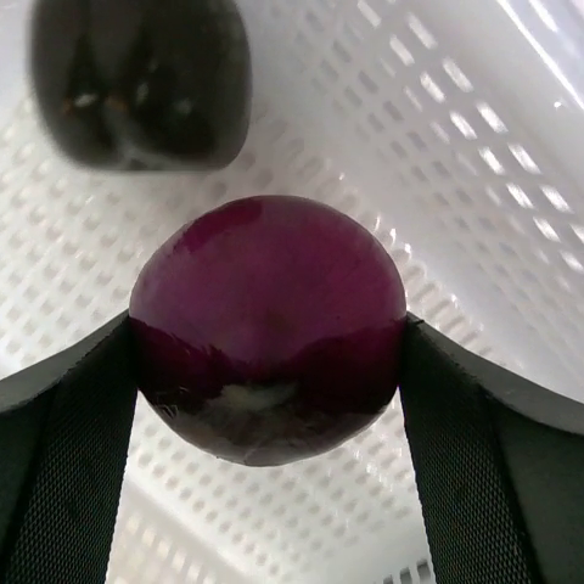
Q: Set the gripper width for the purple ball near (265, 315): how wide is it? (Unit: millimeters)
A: 75 millimeters
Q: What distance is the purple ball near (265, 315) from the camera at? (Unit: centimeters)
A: 11.5 centimeters
